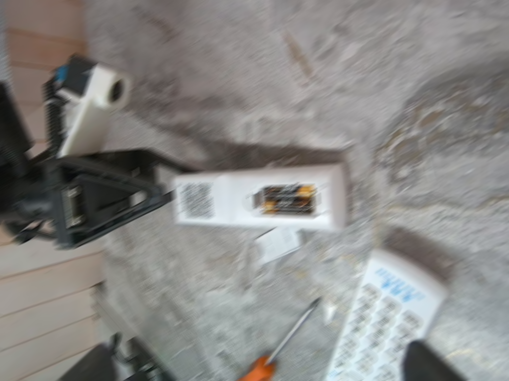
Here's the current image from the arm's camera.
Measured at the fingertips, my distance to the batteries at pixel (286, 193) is 6.4 inches.
